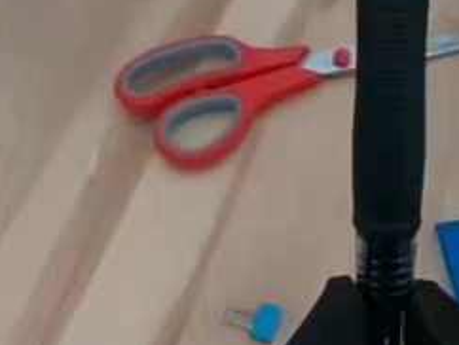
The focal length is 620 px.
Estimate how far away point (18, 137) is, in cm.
30.2
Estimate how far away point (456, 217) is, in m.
0.287
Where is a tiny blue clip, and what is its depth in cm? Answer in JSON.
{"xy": [260, 321], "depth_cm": 25.6}
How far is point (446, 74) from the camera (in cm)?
33.0
